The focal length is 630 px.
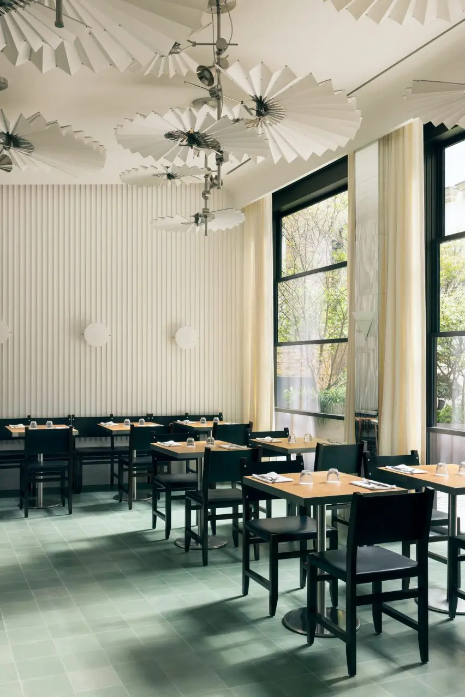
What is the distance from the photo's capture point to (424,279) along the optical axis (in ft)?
18.2

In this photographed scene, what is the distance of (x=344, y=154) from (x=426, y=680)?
16.2 ft

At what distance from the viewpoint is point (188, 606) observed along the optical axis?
3867 mm

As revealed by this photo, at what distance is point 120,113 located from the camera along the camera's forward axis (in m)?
6.02

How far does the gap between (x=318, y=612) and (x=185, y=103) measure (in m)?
4.50

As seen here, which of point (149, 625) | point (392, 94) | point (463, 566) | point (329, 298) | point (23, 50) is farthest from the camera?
point (329, 298)

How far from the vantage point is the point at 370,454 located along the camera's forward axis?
5.84m

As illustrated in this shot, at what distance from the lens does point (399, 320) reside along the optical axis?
562 centimetres

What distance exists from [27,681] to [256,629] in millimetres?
1232

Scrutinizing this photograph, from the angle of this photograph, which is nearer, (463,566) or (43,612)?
(43,612)

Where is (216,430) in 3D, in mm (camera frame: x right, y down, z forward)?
(-160, 844, 6480)

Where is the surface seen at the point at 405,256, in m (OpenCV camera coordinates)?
(1.54, -0.82, 5.59)

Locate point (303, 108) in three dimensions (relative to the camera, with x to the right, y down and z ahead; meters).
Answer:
(0.40, -1.34, 3.51)

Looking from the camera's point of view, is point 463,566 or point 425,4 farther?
point 463,566

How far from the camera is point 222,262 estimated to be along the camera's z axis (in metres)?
8.88

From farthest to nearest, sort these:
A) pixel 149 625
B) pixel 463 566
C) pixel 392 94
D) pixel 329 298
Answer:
pixel 329 298, pixel 392 94, pixel 463 566, pixel 149 625

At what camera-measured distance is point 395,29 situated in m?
4.57

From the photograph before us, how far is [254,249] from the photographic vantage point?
8.59 m

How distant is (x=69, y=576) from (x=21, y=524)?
5.77 ft

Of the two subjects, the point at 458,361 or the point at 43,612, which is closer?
the point at 43,612

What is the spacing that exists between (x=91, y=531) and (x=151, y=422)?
8.46 feet

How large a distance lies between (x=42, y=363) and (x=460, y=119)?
6.12 metres

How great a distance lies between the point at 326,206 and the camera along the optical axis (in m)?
7.39
